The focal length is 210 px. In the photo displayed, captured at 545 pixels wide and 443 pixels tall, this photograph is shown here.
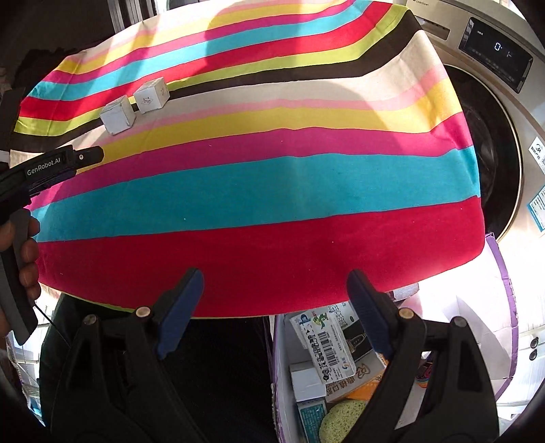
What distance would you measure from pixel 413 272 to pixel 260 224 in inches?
4.70

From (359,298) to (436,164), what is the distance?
18.6 cm

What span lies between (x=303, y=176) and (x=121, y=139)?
9.80 inches

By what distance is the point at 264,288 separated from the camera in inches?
4.93

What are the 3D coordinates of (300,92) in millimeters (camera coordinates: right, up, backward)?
(33, 159, -248)

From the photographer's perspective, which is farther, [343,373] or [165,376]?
[343,373]

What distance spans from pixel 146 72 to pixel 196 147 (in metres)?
0.346

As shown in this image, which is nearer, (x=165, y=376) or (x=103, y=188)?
(x=165, y=376)

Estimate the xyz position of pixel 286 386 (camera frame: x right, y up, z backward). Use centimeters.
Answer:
(1.1, -18.0, -15.9)

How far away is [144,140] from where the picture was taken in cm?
20.8

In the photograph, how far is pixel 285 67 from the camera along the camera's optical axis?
285mm

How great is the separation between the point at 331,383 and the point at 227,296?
0.568 ft

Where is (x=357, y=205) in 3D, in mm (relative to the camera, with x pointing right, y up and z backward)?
(62, 5, -151)

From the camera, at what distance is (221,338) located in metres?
0.188

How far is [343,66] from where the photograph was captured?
0.269 metres

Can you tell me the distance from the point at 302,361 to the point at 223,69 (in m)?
0.448

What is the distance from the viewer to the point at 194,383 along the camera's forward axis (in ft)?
0.472

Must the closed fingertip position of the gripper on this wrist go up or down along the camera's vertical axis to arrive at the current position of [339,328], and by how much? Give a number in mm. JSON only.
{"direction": "down", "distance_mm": 78}

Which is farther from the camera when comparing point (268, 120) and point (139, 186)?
point (268, 120)

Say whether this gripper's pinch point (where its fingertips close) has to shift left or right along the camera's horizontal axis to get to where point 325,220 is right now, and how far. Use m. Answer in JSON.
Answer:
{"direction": "right", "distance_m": 0.033}

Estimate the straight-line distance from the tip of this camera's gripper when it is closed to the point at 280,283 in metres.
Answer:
0.009

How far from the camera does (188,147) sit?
19.3cm

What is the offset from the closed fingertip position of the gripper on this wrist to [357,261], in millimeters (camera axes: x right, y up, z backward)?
(53, 3, 0)

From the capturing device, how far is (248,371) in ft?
0.554

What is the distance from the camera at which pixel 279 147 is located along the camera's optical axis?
0.186m

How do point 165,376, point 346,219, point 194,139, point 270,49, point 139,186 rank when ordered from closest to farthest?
point 165,376
point 346,219
point 139,186
point 194,139
point 270,49

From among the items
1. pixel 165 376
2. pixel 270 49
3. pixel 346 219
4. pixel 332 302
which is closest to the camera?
pixel 165 376
